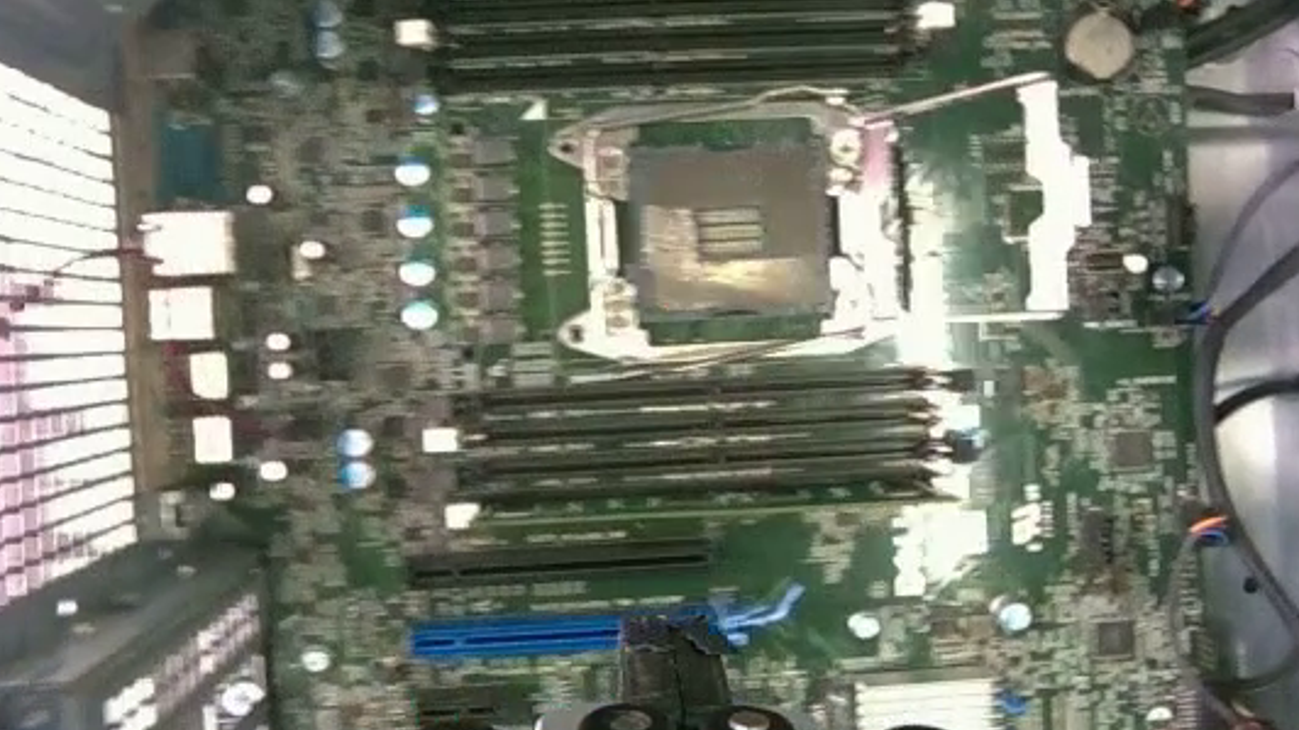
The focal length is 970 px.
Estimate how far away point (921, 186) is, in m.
0.29
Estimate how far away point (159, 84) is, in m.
0.26
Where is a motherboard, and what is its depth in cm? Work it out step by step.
Location: (719, 274)
Opposite edges: (228, 378), (1185, 364)
Size in the image = sqrt((1185 - 228)**2 + (378 - 364)**2) = 957 px
Real size ~ 28.6 cm
Distance from the camera = focal length * real size / size in the image = 970 * 28.6 / 957 = 29.0 cm
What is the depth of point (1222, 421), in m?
0.31
